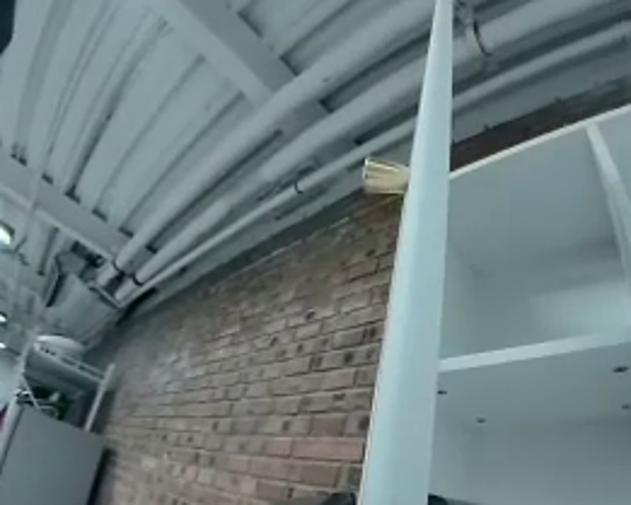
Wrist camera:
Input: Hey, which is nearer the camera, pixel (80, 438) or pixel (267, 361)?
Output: pixel (267, 361)
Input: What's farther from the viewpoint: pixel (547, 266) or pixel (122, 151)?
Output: pixel (122, 151)
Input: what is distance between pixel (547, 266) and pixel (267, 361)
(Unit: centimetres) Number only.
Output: 90.9
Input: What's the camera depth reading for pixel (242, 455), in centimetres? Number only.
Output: 98.8
